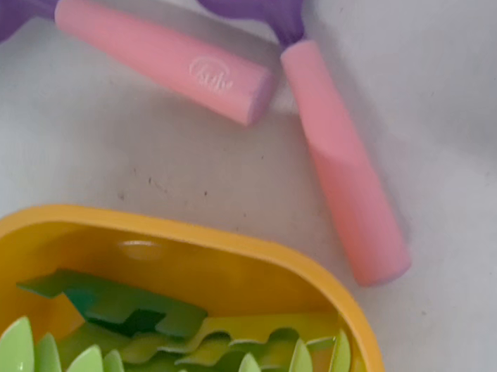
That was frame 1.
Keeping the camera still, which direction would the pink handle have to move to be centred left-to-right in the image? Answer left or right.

left

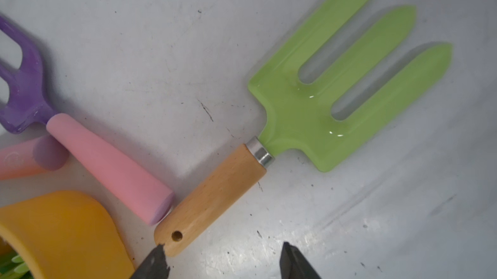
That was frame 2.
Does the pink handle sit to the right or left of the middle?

left

